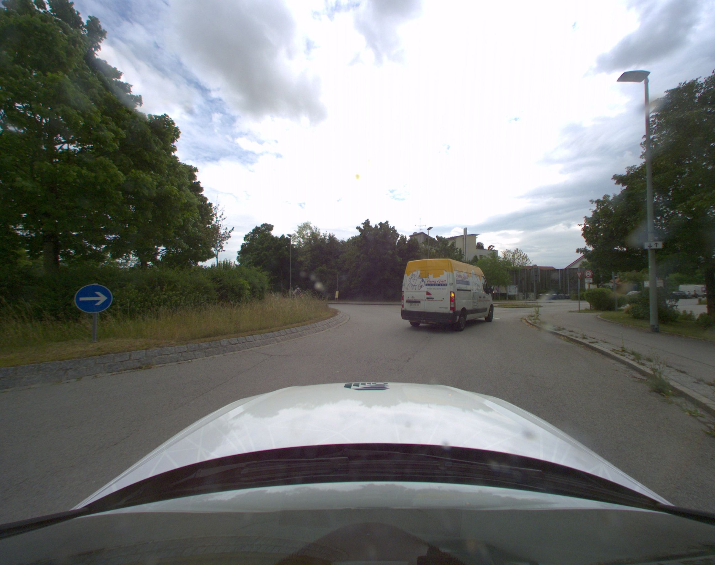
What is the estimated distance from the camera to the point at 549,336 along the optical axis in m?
8.36

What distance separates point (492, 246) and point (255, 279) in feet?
181

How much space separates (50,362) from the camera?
170 inches

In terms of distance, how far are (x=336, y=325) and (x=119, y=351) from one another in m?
6.20

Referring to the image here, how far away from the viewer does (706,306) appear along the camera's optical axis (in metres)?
10.4

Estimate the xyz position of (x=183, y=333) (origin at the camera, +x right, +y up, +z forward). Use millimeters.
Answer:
(-4190, -1217, 6263)

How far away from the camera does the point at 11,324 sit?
17.5ft

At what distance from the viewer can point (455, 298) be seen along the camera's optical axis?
8.75 metres

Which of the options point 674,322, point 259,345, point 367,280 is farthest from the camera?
point 367,280

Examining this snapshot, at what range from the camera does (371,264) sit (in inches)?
1166

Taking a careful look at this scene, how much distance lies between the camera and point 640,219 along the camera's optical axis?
9830mm

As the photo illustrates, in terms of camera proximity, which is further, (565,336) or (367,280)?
(367,280)

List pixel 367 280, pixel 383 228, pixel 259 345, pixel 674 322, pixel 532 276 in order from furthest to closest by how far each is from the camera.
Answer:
pixel 532 276 → pixel 367 280 → pixel 383 228 → pixel 674 322 → pixel 259 345

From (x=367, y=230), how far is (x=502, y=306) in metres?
15.1

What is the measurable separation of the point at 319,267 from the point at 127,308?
28.1m

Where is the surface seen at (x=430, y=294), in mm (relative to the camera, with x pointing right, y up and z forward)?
(2246, -444, 8850)

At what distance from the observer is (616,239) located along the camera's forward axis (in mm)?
11470

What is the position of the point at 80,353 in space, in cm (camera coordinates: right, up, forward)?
(-509, -129, 483)

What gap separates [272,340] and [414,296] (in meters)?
4.80

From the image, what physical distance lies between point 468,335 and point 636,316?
9.29 meters

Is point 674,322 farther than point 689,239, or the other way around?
point 674,322

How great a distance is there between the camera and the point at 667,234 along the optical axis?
858cm

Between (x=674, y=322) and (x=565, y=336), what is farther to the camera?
(x=674, y=322)
